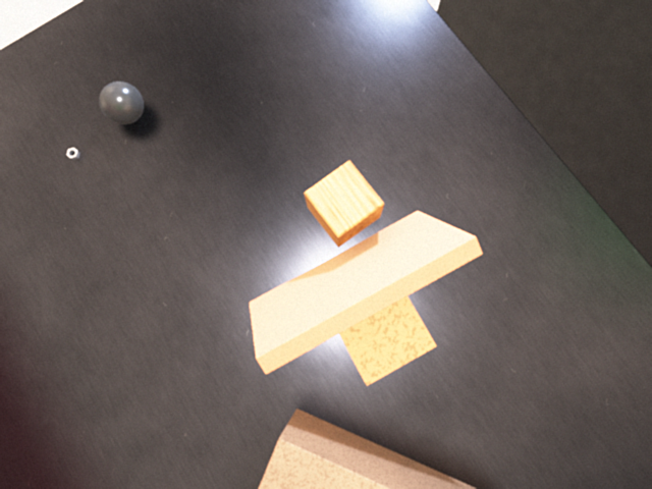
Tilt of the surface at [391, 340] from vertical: 90 degrees
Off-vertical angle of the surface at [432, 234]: 29 degrees
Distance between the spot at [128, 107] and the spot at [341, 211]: 22.9 cm
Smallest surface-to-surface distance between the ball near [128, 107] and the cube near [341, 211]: 18.8 cm
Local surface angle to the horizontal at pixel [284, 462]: 0 degrees
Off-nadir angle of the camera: 11 degrees
